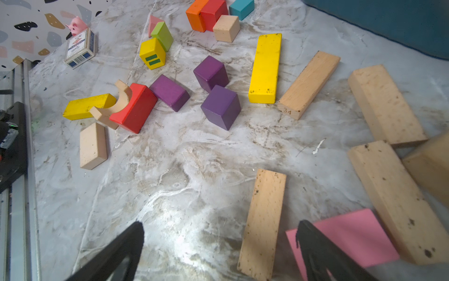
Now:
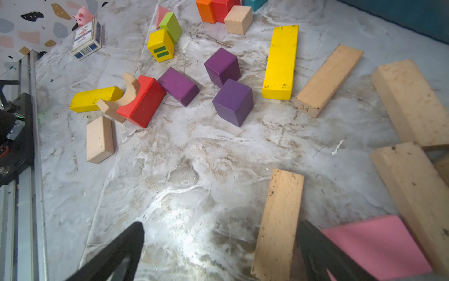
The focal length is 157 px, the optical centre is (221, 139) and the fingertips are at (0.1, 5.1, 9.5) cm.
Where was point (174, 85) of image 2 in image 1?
[165, 92]
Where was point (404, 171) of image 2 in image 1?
[376, 167]
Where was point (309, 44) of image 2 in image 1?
[292, 50]
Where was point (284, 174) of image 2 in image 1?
[267, 174]
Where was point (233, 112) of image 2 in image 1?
[220, 116]
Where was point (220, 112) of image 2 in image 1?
[208, 117]
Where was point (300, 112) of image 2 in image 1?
[284, 115]
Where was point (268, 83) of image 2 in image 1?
[253, 89]
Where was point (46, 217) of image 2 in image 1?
[40, 224]
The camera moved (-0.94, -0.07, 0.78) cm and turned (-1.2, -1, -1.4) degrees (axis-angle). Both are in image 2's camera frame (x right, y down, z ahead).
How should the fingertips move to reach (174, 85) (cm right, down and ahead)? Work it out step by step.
In image 1: (165, 92)
Lens distortion: small
With the camera's turn undone = (165, 92) rotated by (1.2, 1, 1.4) degrees = (169, 87)
Shift in x = 169 - 174 = -5 px, too small to triangulate
Estimated depth ≈ 20.7 cm
Right of the camera ≈ -6.2 cm
Down from the camera ≈ -6.6 cm
Offset = (right, down, depth) - fingertips = (-6.2, -6.6, 20.7) - (0.1, 5.1, 9.5) = (-6.3, -11.7, 11.2) cm
Between the fingers? no
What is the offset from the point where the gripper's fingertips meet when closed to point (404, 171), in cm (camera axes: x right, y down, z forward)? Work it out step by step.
In image 1: (376, 167)
Lens distortion: small
With the camera's turn undone = (376, 167) rotated by (1.2, 1, 1.4) degrees = (380, 168)
Shift in x = 380 - 404 = -24 px
Pixels from centre = 380 - 221 = 159 px
Depth = (focal length · move right - pixels from centre · move ahead) / shift = (157 · (-0.94) - 159 · 0.78) / (-24) = (-147.58 - 124.02) / (-24) = -271.6 / (-24) = 11.3 cm
Right of the camera = (x - centre x) · depth / focal length = (404 - 221) · 11.3 / 157 = 13.2 cm
Down from the camera = (y - centre y) · depth / focal length = (171 - 139) · 11.3 / 157 = 2.3 cm
Offset = (right, down, depth) - fingertips = (13.2, 2.3, 11.3) - (0.1, 5.1, 9.5) = (13.1, -2.8, 1.8) cm
Between the fingers? no
